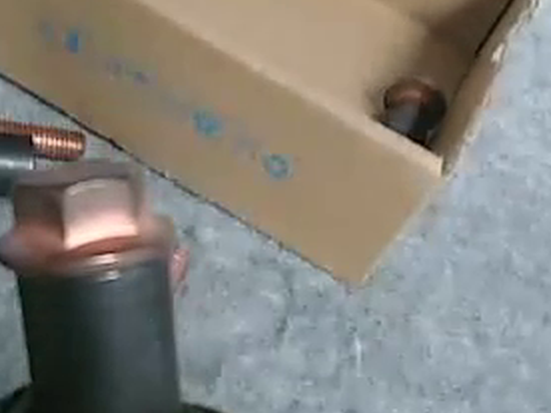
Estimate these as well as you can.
(1) What distance separates the cardboard box at x=162, y=86 from the camera?
Solution: 0.248 metres
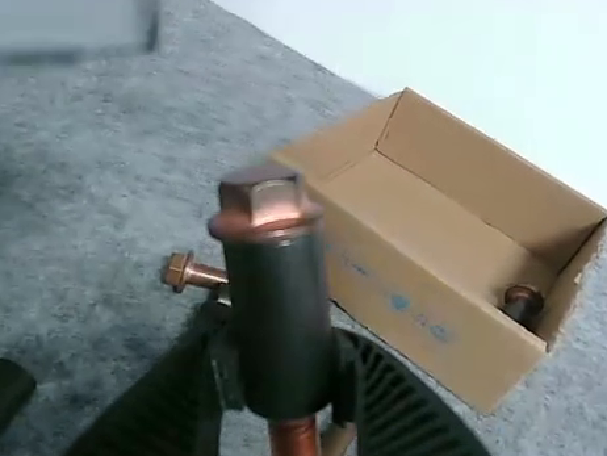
(2) What distance separates the dark cylindrical sleeve at x=281, y=317 from the camera?
Solution: 0.103 metres
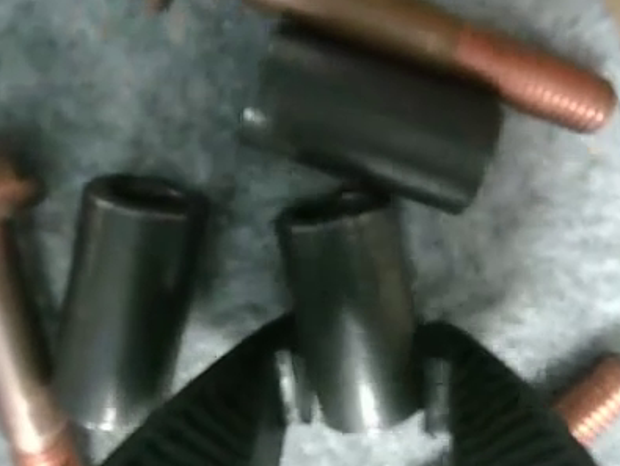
(3) What distance separates the spot at x=609, y=309 from the camera?
Solution: 0.111 metres
